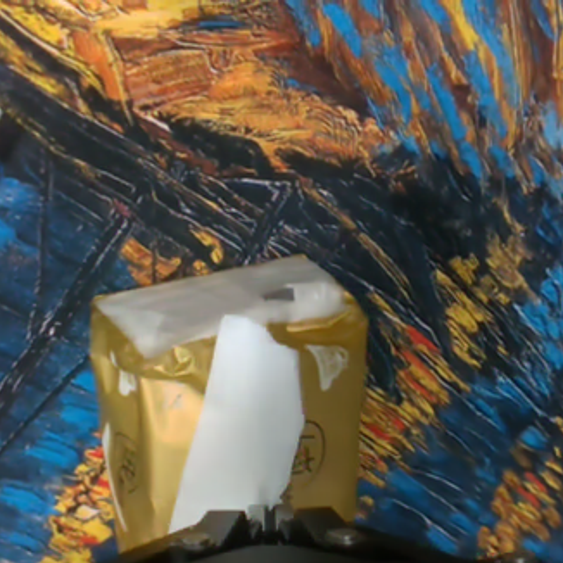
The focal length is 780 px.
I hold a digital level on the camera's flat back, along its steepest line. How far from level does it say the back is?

approx. 35 deg

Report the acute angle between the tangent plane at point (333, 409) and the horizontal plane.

approx. 16 deg

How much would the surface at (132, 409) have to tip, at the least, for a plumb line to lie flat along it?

approx. 13 deg

